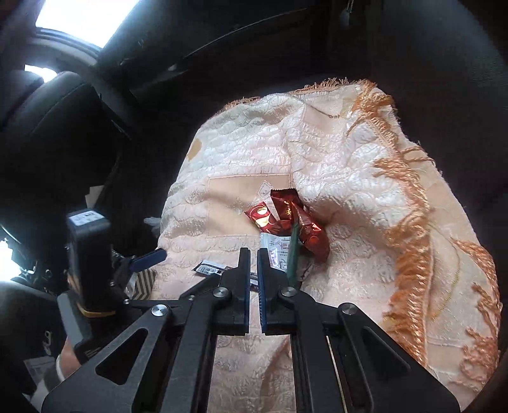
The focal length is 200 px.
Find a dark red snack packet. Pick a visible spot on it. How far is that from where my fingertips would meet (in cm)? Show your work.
Where the fingertips would meet: pixel (253, 261), depth: about 12.9 cm
Dark red snack packet: pixel (313, 235), depth: about 20.5 cm
Ahead = object depth - fingertip depth = 20.5 - 12.9 = 7.6 cm
Right of the fingertips: about 6.6 cm
Down from the fingertips: about -0.6 cm
Total distance = sqrt(ahead^2 + right^2 + down^2) = sqrt(7.6^2 + 6.6^2 + (-0.6)^2) = 10.1 cm
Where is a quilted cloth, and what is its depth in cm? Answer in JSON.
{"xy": [406, 257], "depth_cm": 9.5}
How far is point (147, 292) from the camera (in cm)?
27.0
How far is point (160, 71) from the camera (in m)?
0.432
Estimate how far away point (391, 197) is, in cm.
12.2
